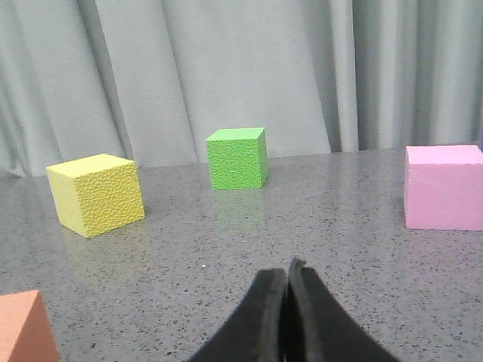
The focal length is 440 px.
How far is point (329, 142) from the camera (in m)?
0.66
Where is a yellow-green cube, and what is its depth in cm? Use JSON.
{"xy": [97, 193], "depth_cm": 40.5}
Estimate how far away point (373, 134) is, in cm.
67.3
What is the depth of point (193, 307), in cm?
29.0
